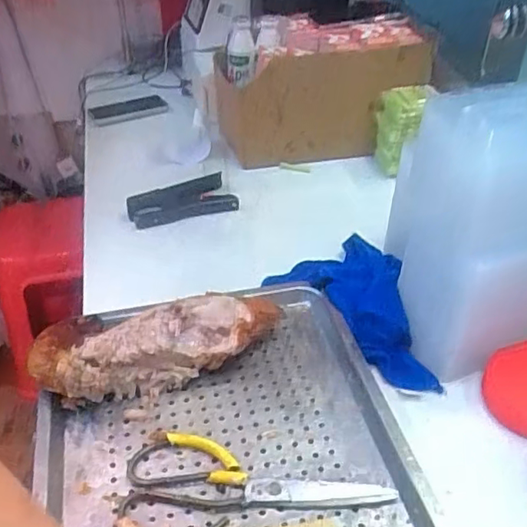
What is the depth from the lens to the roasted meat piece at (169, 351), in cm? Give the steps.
Edge pixels: (28, 366), (280, 318)
Physical span across the view ≈ 27.7 cm
Span in the image = √((280 - 28)² + (366 - 318)²) = 257 px
Focal length ≈ 580 px
Depth = focal length × physical span / span in the image = 580 × 27.7 / 257 = 62.5 cm
